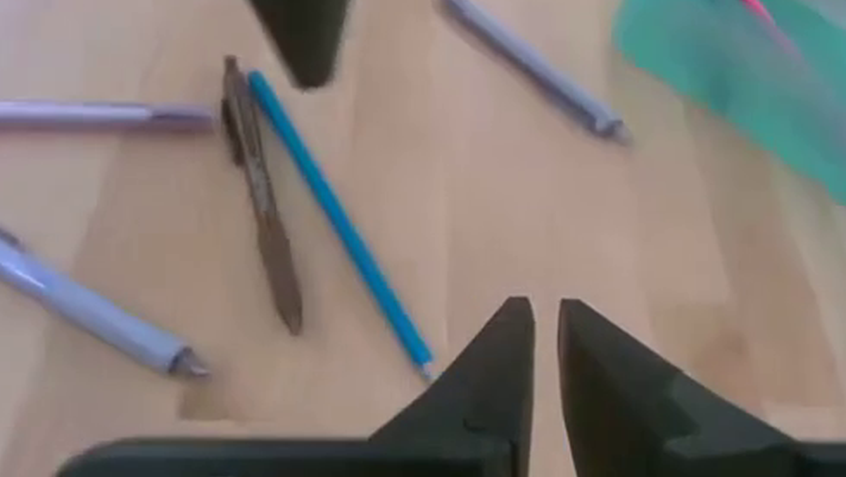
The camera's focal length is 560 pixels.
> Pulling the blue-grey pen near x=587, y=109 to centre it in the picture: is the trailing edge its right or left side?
right
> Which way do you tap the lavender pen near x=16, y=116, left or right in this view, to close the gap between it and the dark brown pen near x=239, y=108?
right
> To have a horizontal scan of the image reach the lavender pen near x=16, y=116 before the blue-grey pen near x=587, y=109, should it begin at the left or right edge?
left
